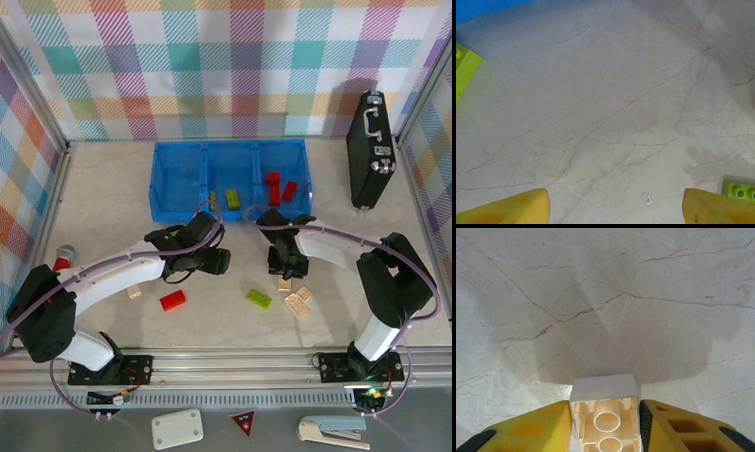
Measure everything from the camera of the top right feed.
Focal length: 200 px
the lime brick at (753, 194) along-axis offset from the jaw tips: 70 millimetres
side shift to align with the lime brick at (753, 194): 130 millimetres right
